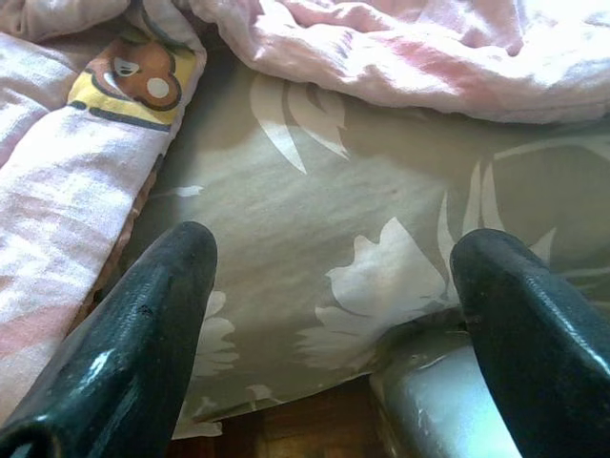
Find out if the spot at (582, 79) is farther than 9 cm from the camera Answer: Yep
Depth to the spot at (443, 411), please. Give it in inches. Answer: 6.2
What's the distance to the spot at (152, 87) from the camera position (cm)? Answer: 16.7
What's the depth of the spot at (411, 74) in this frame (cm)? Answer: 16.0
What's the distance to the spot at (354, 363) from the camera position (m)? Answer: 0.219
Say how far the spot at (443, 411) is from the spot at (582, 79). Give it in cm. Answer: 14.1
